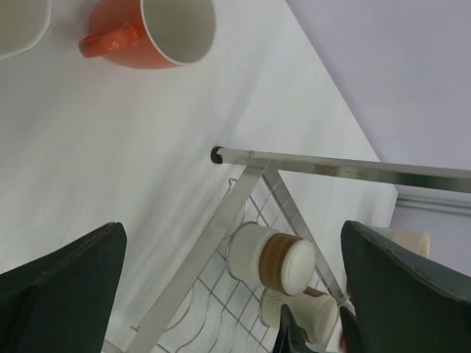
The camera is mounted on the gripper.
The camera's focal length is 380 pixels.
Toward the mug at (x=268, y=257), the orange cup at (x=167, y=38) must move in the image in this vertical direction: down.
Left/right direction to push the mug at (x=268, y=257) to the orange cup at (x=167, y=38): left.
